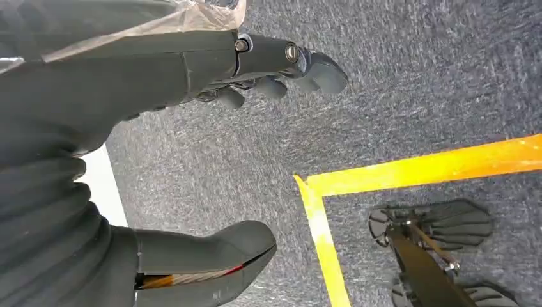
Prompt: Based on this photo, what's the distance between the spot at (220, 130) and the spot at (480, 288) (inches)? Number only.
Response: 32.0

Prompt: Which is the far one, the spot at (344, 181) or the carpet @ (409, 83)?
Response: spot at (344, 181)

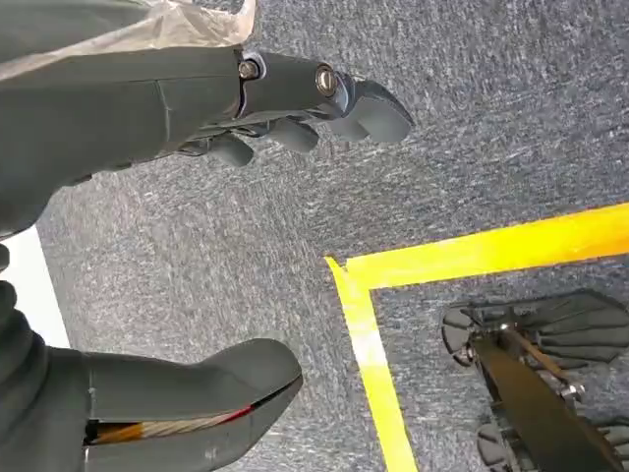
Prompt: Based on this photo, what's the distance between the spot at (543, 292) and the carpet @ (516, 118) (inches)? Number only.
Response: 9.6

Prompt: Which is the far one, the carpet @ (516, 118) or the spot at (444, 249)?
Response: spot at (444, 249)

